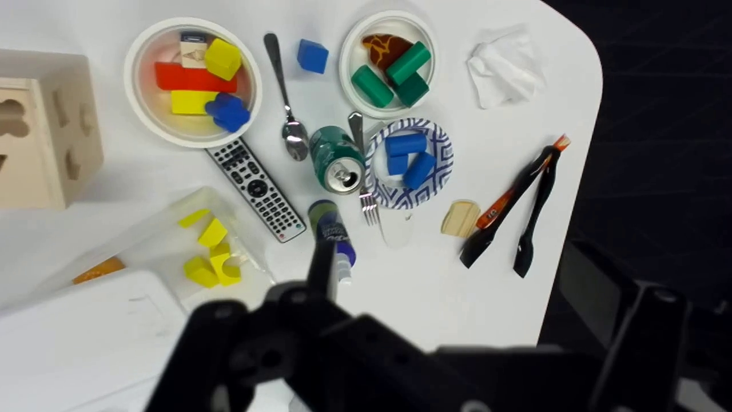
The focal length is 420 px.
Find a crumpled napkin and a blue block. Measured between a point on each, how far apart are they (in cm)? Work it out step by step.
Crumpled napkin: at (505, 67), depth ≈ 62.7 cm
Blue block: at (312, 56), depth ≈ 54.7 cm
Difference across the image ≈ 27.8 cm
Depth difference = 62.7 − 54.7 = 8.0 cm
Straight-line distance = √(difference across the image² + depth difference²) = √(27.8² + 8.0²) = 28.9 cm
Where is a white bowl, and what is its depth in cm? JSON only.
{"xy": [131, 83], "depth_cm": 48.8}
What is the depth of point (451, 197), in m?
0.742
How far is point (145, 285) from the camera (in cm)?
52.9
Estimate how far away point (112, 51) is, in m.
0.516
